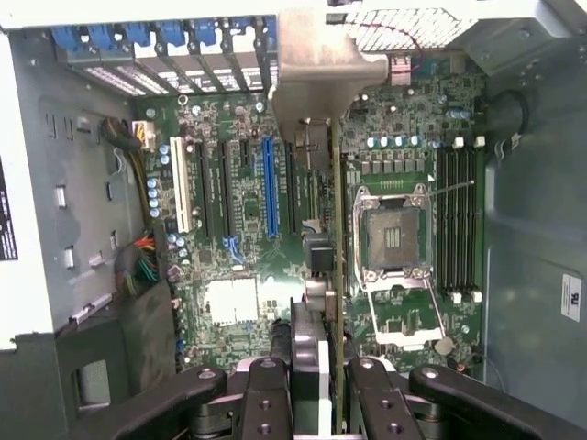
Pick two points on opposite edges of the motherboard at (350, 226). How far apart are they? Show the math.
Actual size ≈ 30.3 cm
Endpoints: (167, 245), (481, 213)
Size in pixels = sqrt((481 - 167)^2 + (245 - 213)^2) = 316 px
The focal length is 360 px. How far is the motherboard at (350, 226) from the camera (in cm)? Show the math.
Distance = focal length * actual size / size in pixels = 360 * 30.3 / 316 = 34.5 cm
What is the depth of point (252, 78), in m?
0.290
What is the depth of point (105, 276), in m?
0.268
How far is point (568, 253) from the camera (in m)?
0.245
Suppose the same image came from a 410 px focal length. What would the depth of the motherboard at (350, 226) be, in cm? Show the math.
Distance = focal length * actual size / size in pixels = 410 * 30.3 / 316 = 39.3 cm
